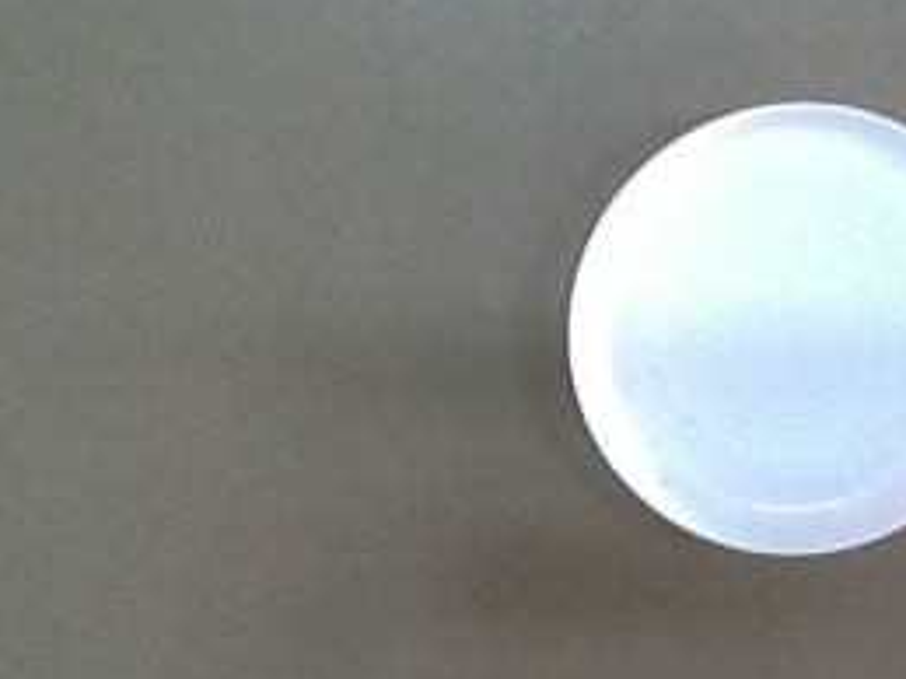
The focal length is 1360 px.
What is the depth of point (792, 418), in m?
0.566
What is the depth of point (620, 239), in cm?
54.3
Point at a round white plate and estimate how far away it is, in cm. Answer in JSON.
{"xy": [799, 306], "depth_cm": 55.7}
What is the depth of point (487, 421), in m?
0.570
